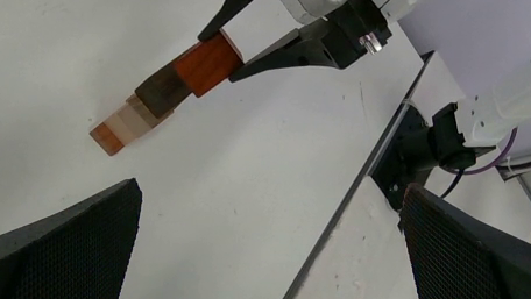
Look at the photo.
**Ignoring left-right and up-down, how far ahead of the fingers along the gripper's axis is the held block seen at 207,69? Answer in centimeters. Number only.**
15.6

**the dark brown block seen at 158,93 less than 30 centimeters from the end effector fingertips
Write 1 for yes and 0 for no.**
1

**What lateral offset do the fingertips have to make up to be aligned with the held block seen at 207,69? Answer in centimeters. Number only. Use signs: + is right.**
-5.1

